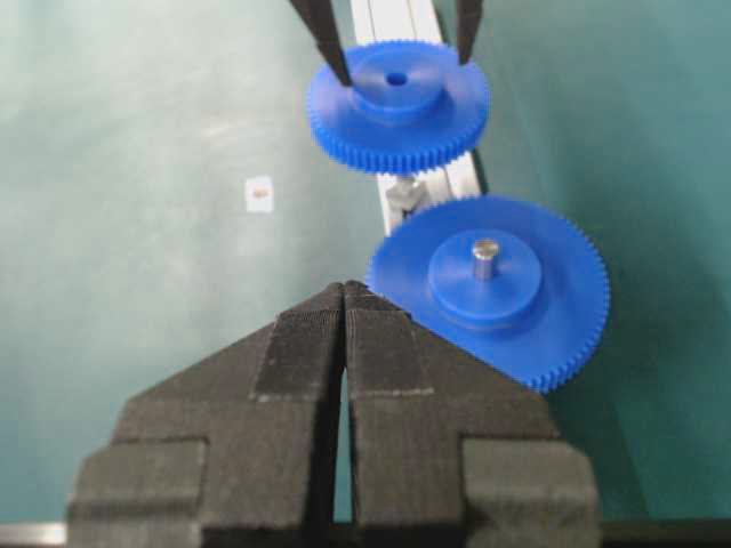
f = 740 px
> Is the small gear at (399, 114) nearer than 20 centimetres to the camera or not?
no
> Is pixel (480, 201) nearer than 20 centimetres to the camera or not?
no
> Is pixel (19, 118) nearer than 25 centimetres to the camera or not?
no
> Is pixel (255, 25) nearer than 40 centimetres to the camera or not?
no
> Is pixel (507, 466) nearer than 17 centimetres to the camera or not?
yes
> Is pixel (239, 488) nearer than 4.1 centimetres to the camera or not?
no
